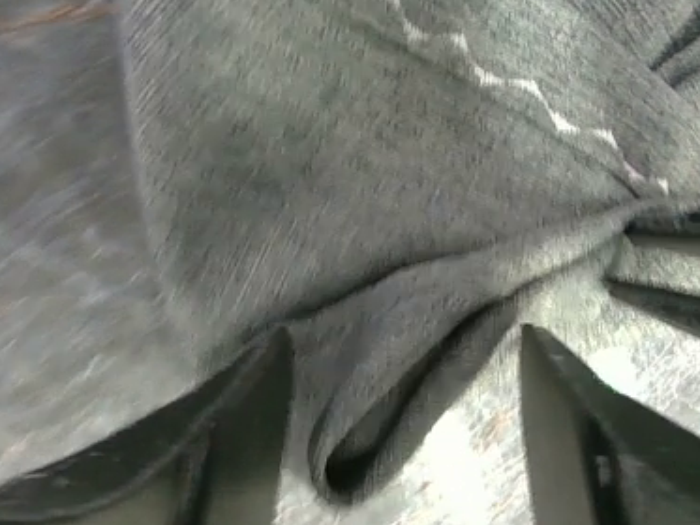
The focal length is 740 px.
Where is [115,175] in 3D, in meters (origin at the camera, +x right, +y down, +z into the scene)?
(-0.044, -0.016, 0.141)

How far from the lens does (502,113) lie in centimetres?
16.2

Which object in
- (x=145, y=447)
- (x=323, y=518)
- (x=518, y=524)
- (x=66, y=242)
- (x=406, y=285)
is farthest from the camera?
(x=518, y=524)

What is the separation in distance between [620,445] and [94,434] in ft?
0.387

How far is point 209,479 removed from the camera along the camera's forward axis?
3.48 inches

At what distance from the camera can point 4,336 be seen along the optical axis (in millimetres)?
147

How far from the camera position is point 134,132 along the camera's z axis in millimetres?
138

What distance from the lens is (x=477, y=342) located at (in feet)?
0.552

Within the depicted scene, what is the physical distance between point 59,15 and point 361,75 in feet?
0.180

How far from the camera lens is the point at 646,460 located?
0.262 ft

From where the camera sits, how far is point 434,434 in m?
0.204

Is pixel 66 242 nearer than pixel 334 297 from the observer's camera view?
Yes

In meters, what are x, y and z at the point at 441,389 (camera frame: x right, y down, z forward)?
(0.021, 0.028, 0.165)

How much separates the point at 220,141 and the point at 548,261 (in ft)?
0.268

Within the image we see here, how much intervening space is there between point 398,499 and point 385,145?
0.108 m

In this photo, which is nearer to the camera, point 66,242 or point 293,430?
point 66,242

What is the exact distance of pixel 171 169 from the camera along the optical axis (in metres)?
0.142

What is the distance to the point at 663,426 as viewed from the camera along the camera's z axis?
0.092 metres

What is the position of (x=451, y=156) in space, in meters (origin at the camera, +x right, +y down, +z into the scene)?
(0.023, -0.024, 0.162)

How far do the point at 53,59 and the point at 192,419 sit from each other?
0.227ft

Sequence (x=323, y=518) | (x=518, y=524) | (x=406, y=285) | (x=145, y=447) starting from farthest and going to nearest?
(x=518, y=524), (x=323, y=518), (x=406, y=285), (x=145, y=447)

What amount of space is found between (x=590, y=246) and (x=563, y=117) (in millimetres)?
33

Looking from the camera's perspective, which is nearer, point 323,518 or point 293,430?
point 293,430
